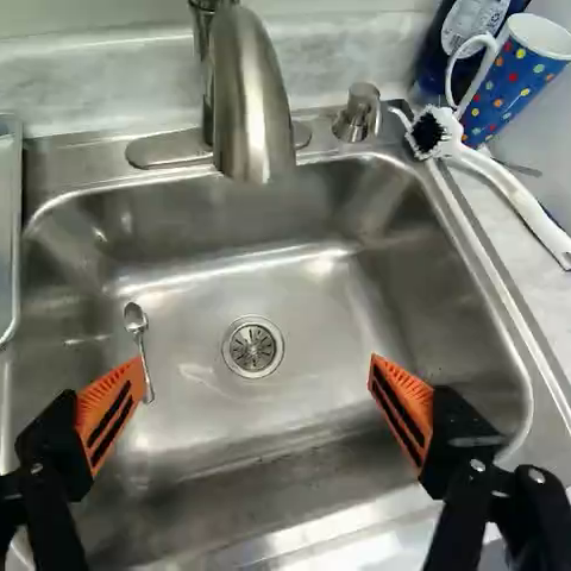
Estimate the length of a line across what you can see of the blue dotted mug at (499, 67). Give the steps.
Actual size ≈ 10.8 cm
Endpoints: (471, 38), (530, 101)
Size in pixels = √((530 − 471)² + (101 − 38)²) = 86 px
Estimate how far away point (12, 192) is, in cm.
33.5
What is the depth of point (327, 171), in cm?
43.5
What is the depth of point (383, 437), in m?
0.44
